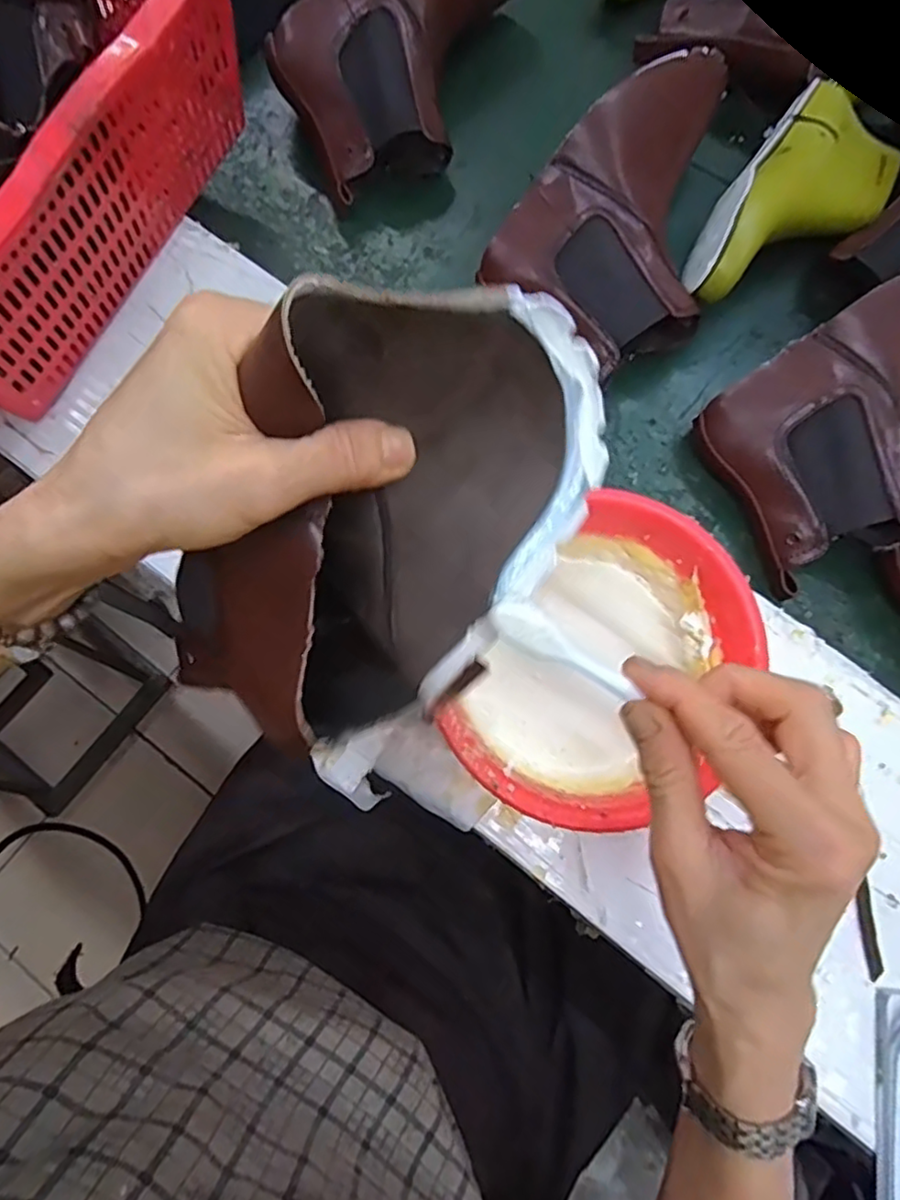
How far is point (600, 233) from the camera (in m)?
0.453
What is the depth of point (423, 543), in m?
0.180
